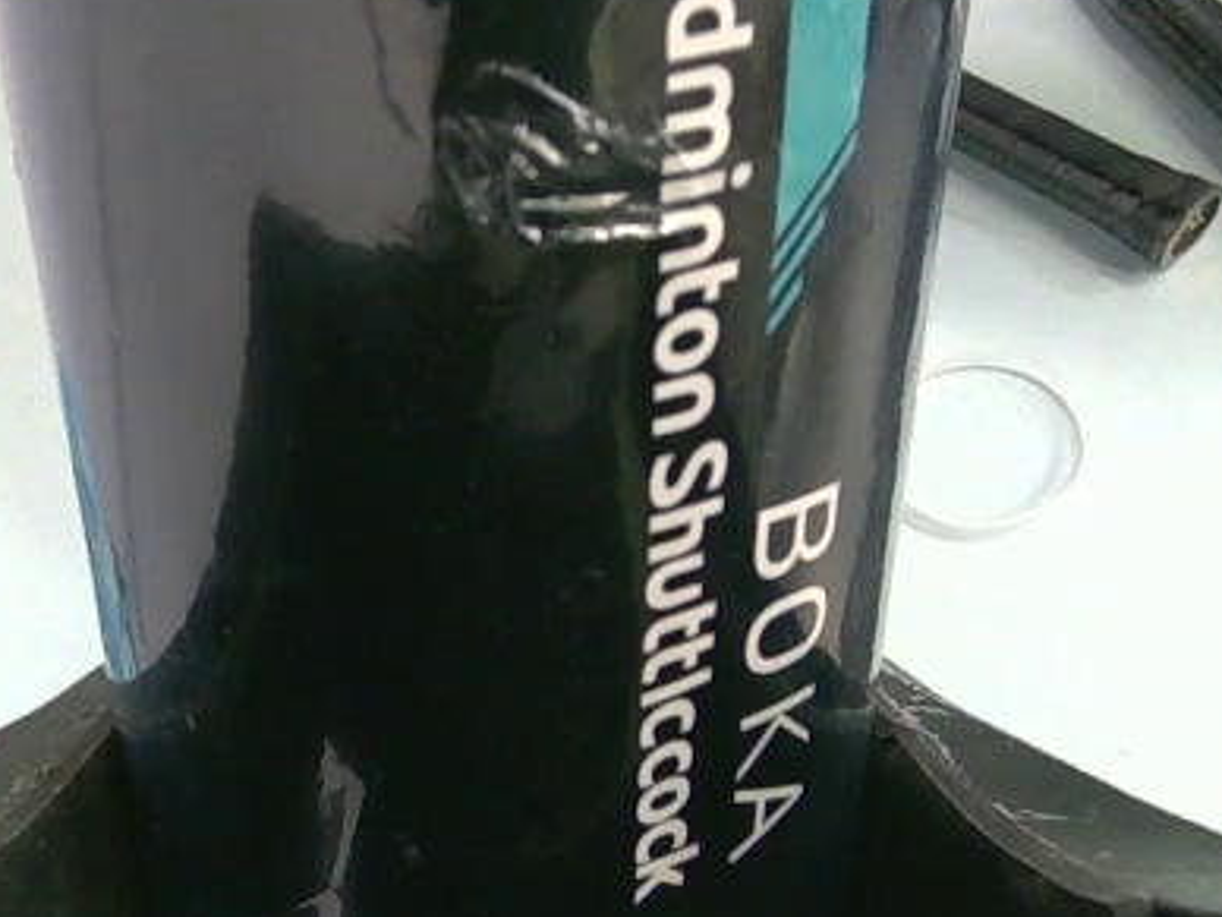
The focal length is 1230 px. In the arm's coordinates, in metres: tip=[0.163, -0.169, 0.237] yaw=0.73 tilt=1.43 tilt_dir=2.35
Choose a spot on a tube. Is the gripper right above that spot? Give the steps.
Tube: at (451, 354)
Spot straight below the gripper: (508, 637)
Error right in the image: about 0.022 m, after correcting for the viewing angle (in raw pixels, the point is left of the landing spot)
Error up in the image: about -0.019 m, after correcting for the viewing angle (in raw pixels, the point is above the landing spot)
Image right, in the arm's axes = (cos(yaw), sin(yaw)) = (cos(0.73), sin(0.73)) = (0.745, 0.667)
Image up, in the arm's axes = (-sin(yaw), cos(yaw)) = (-0.667, 0.745)
Move = error right * image right + error up * image up = 0.022 * (0.745, 0.667) + (-0.019) * (-0.667, 0.745) = (0.029, 0.001) m
Target = tip + move = (0.163, -0.169) + (0.029, 0.001) = (0.192, -0.168) m
Distance to move = sqrt(0.029^2 + 0.001^2) = 0.029 m
Lined up (within 0.02 m)? 0.029 >= 0.02, so no
